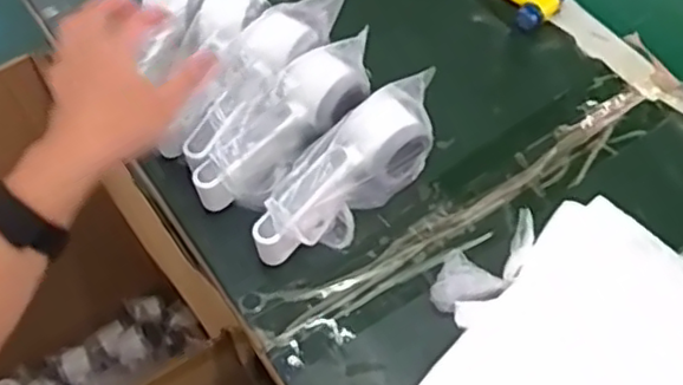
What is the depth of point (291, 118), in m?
0.556
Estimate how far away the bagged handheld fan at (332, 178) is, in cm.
56.2
